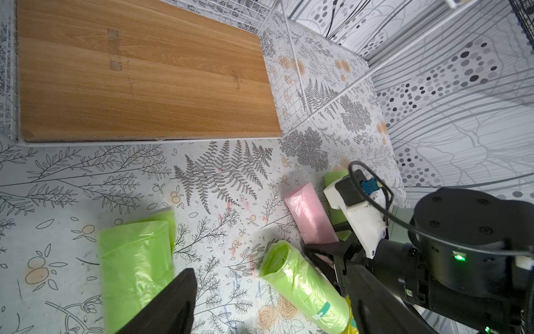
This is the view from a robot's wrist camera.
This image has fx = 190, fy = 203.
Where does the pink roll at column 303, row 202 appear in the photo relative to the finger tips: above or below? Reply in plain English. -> In the photo, the pink roll at column 303, row 202 is above the finger tips.
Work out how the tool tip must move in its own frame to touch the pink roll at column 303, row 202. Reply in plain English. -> The fingertips will meet the pink roll at column 303, row 202 after a gripper-frame move of 5.1 centimetres to the right, 8.8 centimetres down and 17.5 centimetres forward.
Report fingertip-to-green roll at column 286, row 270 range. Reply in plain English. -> The distance separating the green roll at column 286, row 270 from the fingertips is 15.6 centimetres.
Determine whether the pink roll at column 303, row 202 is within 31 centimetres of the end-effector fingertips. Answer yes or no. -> yes
